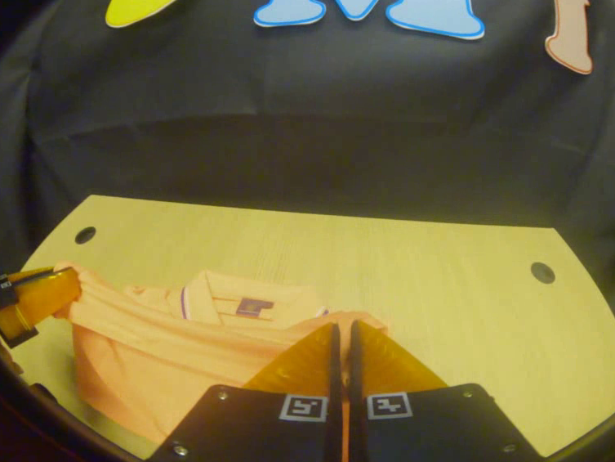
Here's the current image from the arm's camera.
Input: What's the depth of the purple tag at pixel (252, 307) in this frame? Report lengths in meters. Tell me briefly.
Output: About 0.283 m from the camera.
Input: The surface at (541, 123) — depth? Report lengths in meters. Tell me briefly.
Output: Looks like 0.278 m.
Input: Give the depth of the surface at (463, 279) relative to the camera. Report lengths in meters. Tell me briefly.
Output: About 0.308 m.
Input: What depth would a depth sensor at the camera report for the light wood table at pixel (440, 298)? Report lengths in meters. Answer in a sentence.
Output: I'd say 0.288 m.
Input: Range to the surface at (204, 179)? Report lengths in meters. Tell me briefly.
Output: Depth: 0.460 m.
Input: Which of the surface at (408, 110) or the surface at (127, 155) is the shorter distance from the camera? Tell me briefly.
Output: Closer: the surface at (408, 110)
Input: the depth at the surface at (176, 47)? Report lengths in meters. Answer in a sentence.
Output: That's 0.303 m.
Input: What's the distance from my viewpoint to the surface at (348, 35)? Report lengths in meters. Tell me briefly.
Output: Depth: 0.273 m.
